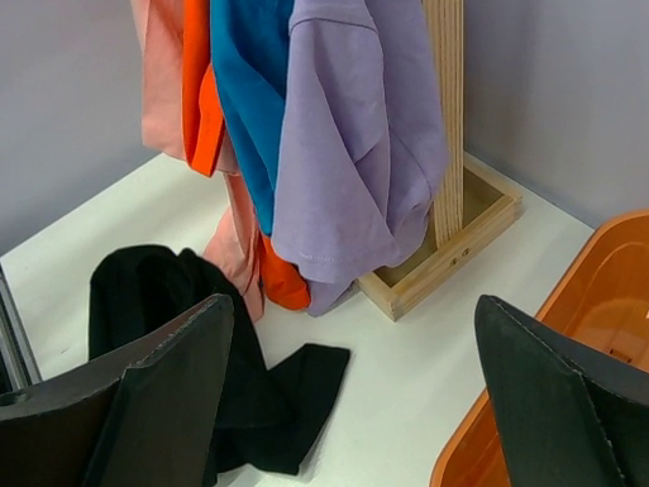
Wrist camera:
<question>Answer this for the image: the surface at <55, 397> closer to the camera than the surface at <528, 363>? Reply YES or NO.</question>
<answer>YES</answer>
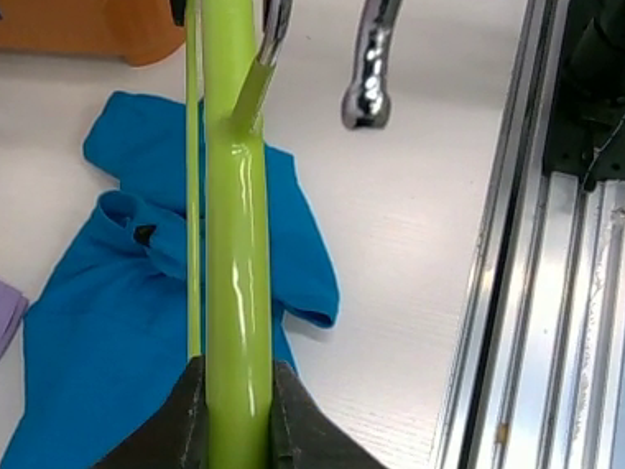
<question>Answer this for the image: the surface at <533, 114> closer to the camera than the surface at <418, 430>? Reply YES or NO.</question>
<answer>NO</answer>
